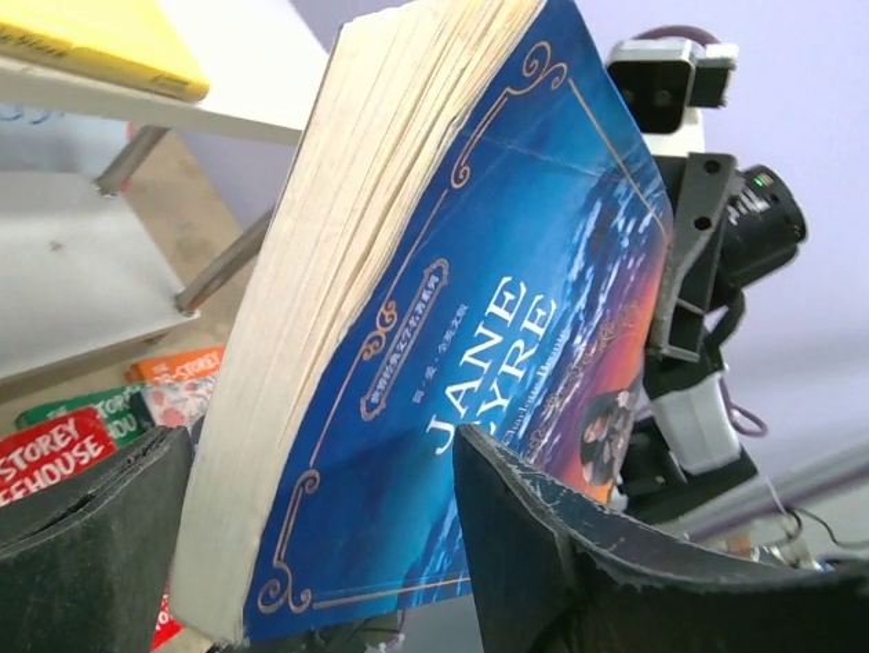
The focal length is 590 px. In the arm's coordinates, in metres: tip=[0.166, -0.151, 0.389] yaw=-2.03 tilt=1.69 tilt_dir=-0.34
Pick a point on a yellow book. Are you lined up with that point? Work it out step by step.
Yellow book: pixel (108, 40)
Going straight down, the gripper lands at: (320, 437)
Error right in the image ~ -0.102 m
Error up in the image ~ 0.137 m
Image right, in the arm's axes = (cos(yaw), sin(yaw)) = (cos(-2.03), sin(-2.03)) = (-0.443, -0.896)
Image up, in the arm's axes = (-sin(yaw), cos(yaw)) = (0.896, -0.443)
Move = error right * image right + error up * image up = -0.102 * (-0.443, -0.896) + 0.137 * (0.896, -0.443) = (0.168, 0.031) m
New position = tip + move = (0.166, -0.151) + (0.168, 0.031) = (0.334, -0.120) m
Distance to move = sqrt(0.168**2 + 0.031**2) = 0.171 m
Lined up (within 0.02 m)? 0.171 >= 0.02, so no
